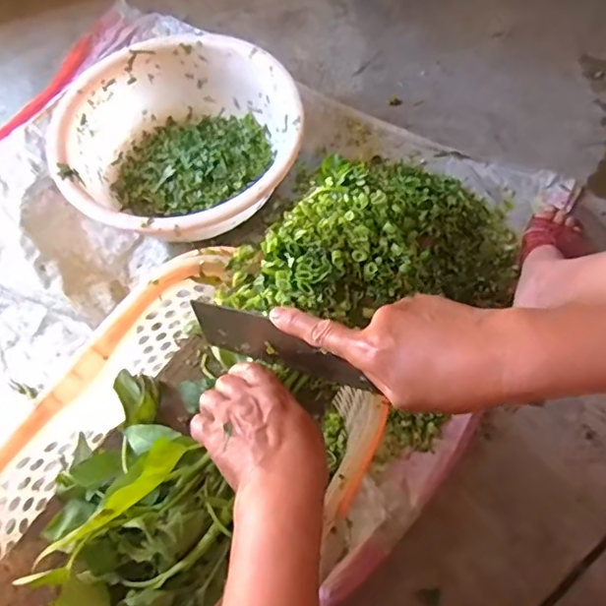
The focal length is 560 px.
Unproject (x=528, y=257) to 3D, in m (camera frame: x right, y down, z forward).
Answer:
(0.312, -0.063, 0.766)

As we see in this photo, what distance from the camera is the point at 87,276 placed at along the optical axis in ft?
2.674

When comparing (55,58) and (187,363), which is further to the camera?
(55,58)

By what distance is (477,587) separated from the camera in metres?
0.649

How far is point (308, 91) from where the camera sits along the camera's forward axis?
963 millimetres

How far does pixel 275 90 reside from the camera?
0.871 metres

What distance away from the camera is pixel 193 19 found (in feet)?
3.523

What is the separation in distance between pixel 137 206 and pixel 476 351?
0.681 meters

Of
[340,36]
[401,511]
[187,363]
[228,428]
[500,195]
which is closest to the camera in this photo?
[228,428]

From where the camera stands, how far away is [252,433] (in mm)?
402

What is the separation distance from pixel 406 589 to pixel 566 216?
55.7 centimetres

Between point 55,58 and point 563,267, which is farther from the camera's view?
point 55,58

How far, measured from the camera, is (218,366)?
50.2 cm

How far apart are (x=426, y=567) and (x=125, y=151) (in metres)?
0.772

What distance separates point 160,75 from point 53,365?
499 mm

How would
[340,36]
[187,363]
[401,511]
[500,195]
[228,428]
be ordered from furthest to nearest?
1. [340,36]
2. [500,195]
3. [401,511]
4. [187,363]
5. [228,428]

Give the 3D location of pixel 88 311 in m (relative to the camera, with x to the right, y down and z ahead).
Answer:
(-0.295, 0.011, 0.761)

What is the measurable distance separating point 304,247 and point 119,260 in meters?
0.423

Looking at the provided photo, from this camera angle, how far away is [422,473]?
2.239ft

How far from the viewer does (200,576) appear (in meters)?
0.428

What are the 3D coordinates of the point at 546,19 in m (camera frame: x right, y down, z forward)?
(0.446, -0.520, 1.016)

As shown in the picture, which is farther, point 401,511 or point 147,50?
point 147,50

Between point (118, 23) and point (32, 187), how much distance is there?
403mm
